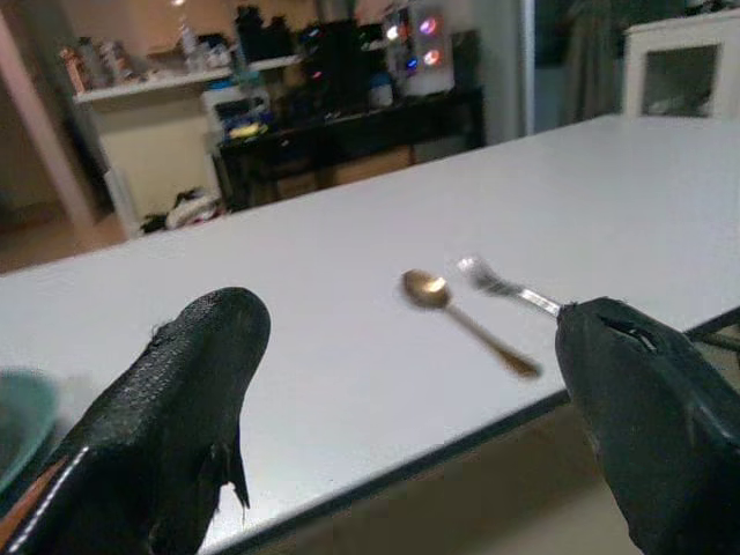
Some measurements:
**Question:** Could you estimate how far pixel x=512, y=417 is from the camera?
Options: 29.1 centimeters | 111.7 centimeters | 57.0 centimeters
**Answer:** 29.1 centimeters

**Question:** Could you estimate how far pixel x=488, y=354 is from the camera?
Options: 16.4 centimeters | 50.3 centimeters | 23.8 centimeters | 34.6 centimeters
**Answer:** 34.6 centimeters

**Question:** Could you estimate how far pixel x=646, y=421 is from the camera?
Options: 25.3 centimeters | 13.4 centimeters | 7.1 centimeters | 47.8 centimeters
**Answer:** 7.1 centimeters

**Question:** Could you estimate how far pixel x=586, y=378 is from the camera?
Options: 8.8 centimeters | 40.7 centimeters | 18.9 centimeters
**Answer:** 8.8 centimeters

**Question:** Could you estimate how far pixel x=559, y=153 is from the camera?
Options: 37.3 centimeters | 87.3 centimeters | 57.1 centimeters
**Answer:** 87.3 centimeters

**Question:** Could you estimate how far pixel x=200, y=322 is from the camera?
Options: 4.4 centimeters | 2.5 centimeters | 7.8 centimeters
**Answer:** 7.8 centimeters

